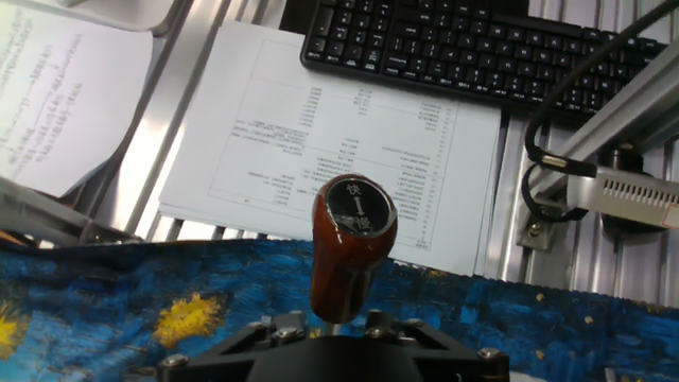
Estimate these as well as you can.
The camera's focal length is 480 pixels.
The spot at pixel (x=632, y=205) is 19 cm above the work surface.
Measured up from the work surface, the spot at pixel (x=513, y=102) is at 2 cm.
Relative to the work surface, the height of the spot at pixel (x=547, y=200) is 4 cm.
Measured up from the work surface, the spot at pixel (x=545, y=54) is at 2 cm.
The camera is 43 cm above the work surface.
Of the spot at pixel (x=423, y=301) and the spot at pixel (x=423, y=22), the spot at pixel (x=423, y=22) is higher.
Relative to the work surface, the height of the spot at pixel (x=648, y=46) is 3 cm.
